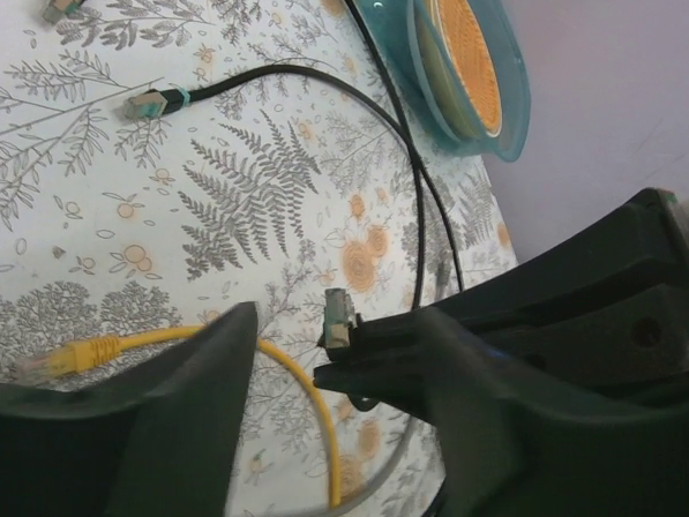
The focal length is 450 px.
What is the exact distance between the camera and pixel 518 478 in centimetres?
6.5

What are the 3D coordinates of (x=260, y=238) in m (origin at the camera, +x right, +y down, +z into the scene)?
(-0.058, -0.014, 0.313)

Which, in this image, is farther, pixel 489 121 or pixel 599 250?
pixel 489 121

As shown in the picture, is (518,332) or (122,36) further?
(122,36)

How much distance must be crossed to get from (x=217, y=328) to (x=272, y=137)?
9.80 inches

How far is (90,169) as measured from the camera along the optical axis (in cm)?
23.3

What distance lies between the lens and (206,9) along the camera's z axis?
1.027 feet

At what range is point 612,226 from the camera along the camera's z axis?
0.135 meters

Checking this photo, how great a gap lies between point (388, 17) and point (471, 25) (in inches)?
6.18

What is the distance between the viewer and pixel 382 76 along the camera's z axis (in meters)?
0.485

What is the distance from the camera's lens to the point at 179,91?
0.270 meters

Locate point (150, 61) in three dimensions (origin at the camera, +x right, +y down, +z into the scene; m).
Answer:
(-0.117, -0.119, 0.271)

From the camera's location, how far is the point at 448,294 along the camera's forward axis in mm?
509

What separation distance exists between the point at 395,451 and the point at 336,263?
169 mm

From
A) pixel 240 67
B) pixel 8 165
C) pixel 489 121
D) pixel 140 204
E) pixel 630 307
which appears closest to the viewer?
pixel 630 307

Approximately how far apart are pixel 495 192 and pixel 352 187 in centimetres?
39.7

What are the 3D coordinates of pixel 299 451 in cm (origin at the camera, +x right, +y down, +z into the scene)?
(-3.0, 13.0, 30.4)

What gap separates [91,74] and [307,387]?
232mm

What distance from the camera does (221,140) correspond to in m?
0.302

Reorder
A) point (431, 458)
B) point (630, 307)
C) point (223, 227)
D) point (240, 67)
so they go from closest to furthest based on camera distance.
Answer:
point (630, 307) < point (223, 227) < point (240, 67) < point (431, 458)

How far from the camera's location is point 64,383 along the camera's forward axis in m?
0.205

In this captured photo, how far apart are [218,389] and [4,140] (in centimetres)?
18.3
